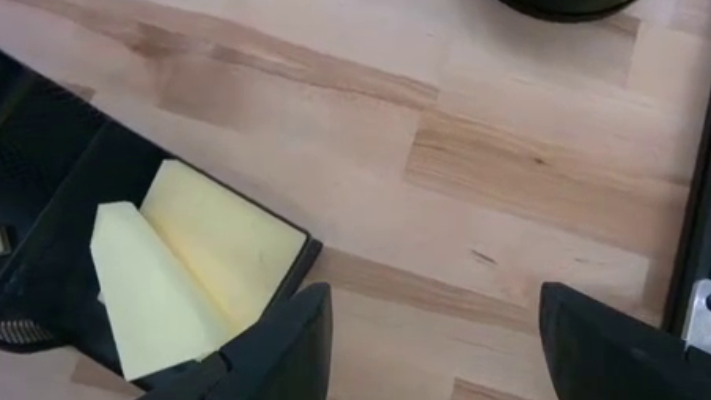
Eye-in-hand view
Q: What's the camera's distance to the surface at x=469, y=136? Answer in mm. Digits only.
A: 276
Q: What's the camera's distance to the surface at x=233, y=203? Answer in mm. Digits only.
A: 244
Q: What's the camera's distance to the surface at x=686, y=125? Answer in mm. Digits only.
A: 270
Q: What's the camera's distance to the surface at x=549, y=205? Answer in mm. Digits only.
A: 267
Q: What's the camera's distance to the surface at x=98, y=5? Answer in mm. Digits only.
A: 299
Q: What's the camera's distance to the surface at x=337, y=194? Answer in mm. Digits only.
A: 274
